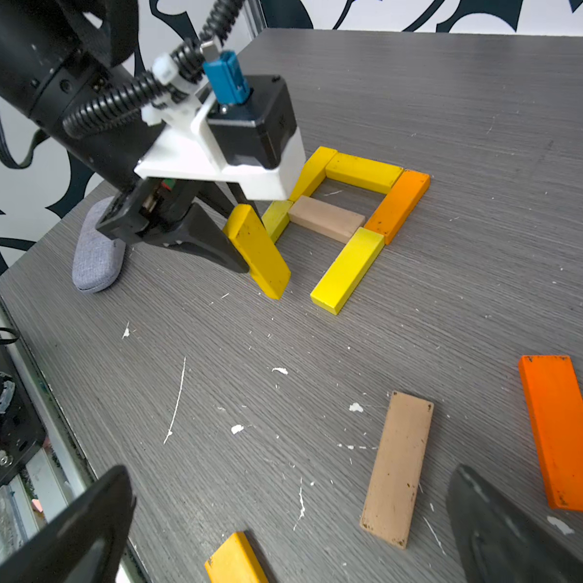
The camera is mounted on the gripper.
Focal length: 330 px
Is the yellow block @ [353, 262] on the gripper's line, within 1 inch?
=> no
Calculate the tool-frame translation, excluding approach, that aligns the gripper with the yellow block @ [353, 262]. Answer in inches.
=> Shift 2 inches right and 1 inch down.
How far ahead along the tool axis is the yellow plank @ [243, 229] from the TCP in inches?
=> 7 inches.
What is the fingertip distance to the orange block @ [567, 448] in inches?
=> Close to 8 inches.
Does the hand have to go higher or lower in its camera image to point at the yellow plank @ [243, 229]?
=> Go up.
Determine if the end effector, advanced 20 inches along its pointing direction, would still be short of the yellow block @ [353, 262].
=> no
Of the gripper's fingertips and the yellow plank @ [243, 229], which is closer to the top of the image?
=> The yellow plank @ [243, 229] is nearer the top of the image than the gripper's fingertips.
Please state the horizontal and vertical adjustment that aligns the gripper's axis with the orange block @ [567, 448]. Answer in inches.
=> You'd move 6 inches right and 3 inches down.
